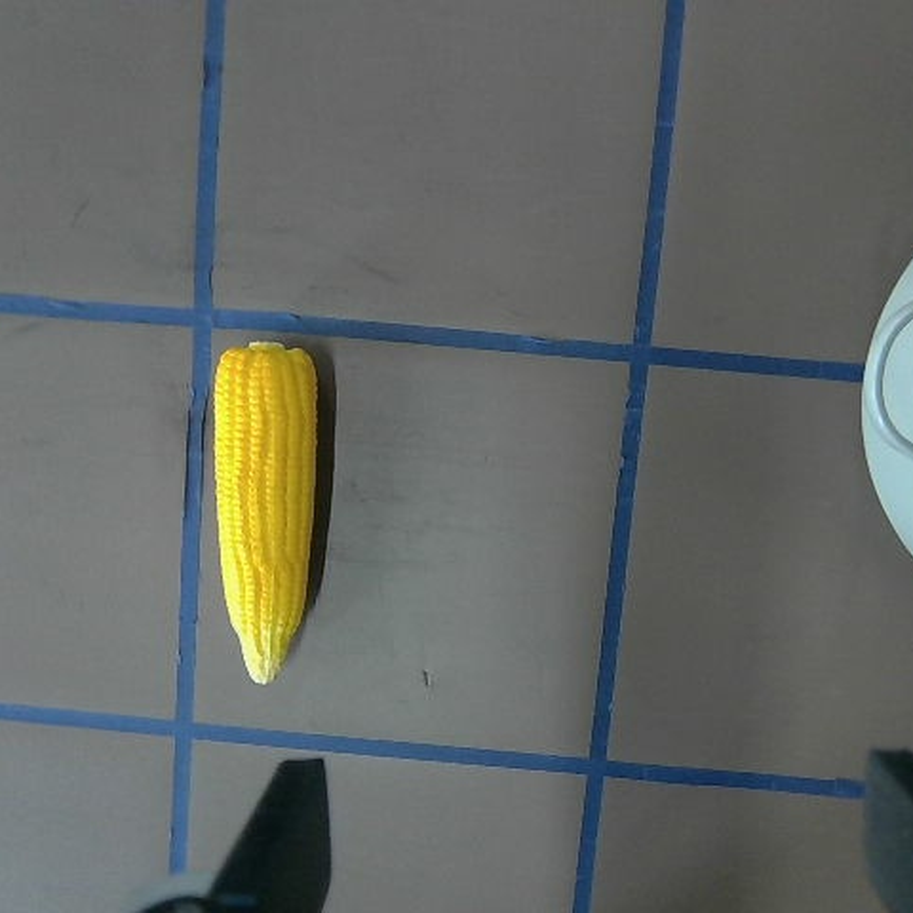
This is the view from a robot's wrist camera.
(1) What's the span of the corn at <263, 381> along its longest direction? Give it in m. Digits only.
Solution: 0.182
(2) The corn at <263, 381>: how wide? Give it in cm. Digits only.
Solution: 4.7
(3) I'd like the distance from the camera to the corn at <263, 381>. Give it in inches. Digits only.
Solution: 17.4
